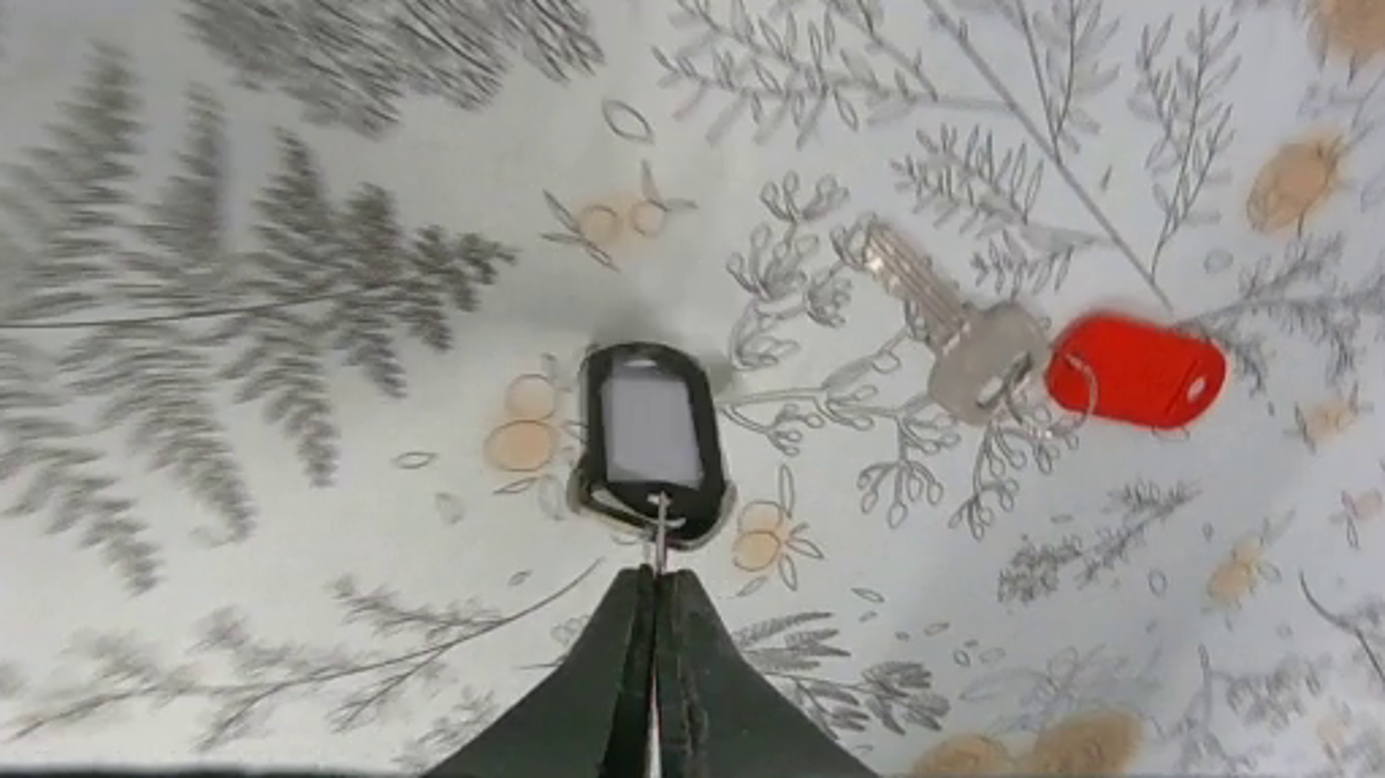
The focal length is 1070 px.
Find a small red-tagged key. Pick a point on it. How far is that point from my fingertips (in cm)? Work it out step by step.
Where the fingertips would meet: at (660, 592), depth ≈ 14.9 cm
Small red-tagged key: at (1118, 367), depth ≈ 22.5 cm
Ahead = object depth - fingertip depth = 22.5 - 14.9 = 7.6 cm
Right of the fingertips ≈ 9.7 cm
Down from the fingertips ≈ -3.8 cm
Straight-line distance = √(ahead² + right² + down²) = √(7.6² + 9.7² + (-3.8)²) = 12.9 cm
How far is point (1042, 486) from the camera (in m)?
0.240
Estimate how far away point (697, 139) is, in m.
0.178
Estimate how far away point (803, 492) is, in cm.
22.1
